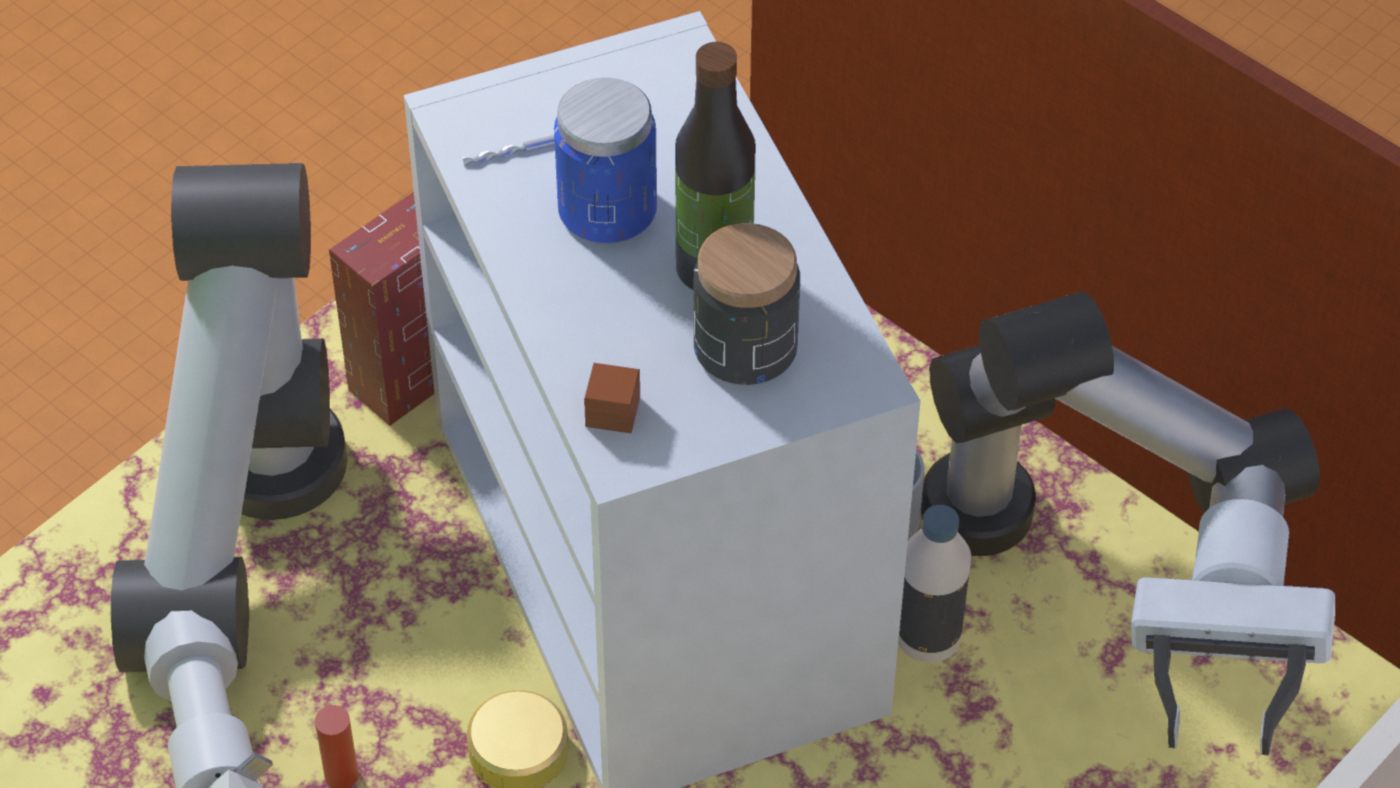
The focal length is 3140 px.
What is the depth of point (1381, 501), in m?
3.066
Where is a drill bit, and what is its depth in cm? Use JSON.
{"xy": [511, 150], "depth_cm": 250.4}
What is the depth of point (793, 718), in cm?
263.7
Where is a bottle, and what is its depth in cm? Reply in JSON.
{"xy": [712, 159], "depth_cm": 230.3}
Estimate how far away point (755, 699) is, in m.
2.589
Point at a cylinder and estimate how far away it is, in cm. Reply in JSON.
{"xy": [336, 746], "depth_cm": 259.5}
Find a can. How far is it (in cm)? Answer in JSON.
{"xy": [517, 740], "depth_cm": 263.8}
